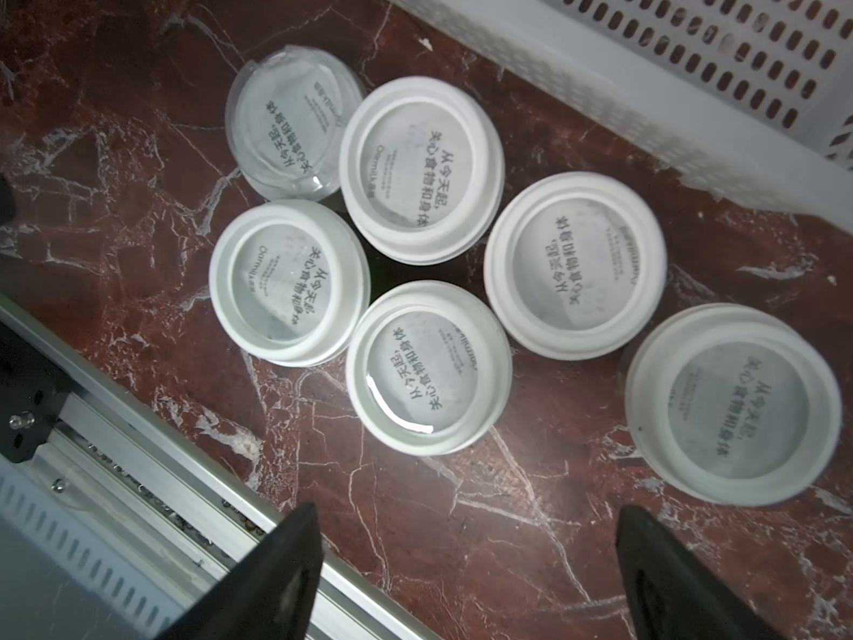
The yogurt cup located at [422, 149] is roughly 6.8 centimeters across.
